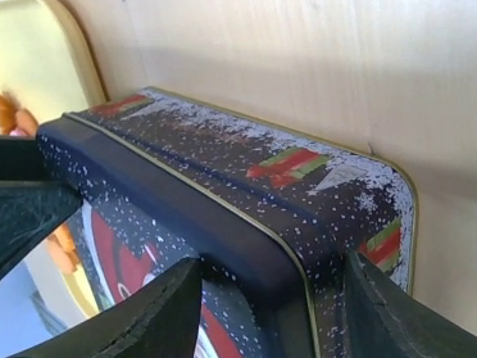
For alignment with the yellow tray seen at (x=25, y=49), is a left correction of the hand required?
yes
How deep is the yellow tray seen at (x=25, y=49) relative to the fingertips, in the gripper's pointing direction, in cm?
Looks like 19.7 centimeters.
